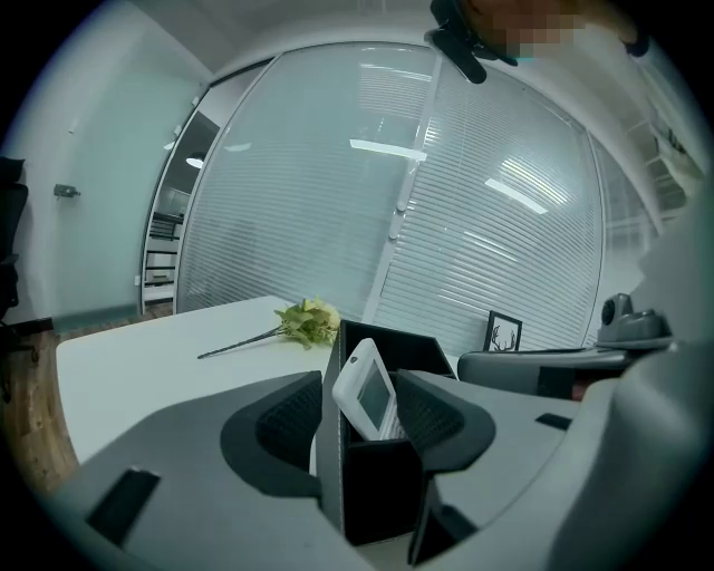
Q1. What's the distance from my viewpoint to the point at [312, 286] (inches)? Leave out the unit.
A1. 23.6

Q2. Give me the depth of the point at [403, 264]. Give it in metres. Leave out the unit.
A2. 0.547

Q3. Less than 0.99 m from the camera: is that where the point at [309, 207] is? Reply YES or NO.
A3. YES

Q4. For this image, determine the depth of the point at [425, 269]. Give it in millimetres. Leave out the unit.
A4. 538

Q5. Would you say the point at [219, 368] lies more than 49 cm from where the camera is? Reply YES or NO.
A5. NO

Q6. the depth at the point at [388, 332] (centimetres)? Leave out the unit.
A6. 19.2

